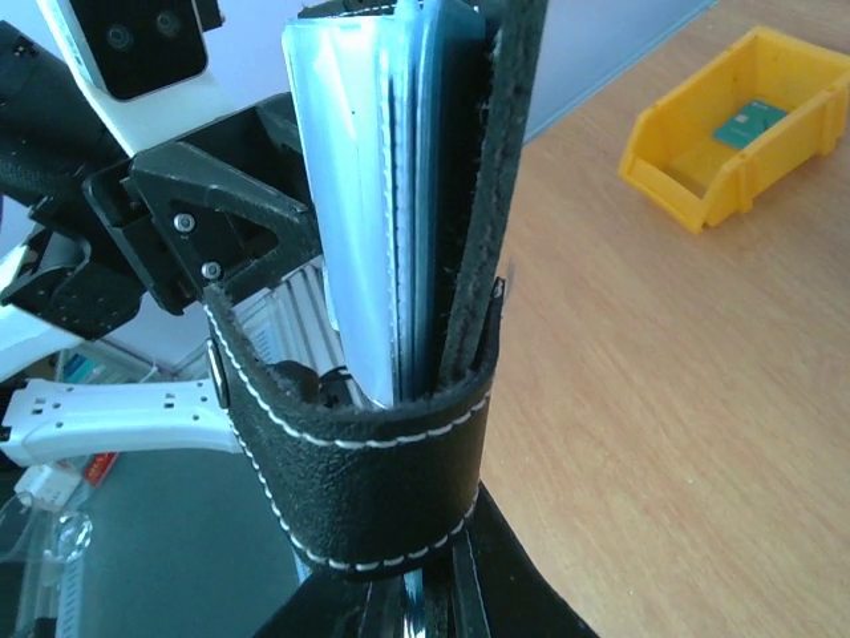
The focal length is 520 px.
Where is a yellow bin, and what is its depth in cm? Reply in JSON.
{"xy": [692, 158], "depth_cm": 55.7}
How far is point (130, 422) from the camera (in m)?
0.44
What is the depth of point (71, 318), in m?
0.31
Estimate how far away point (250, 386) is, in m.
0.06
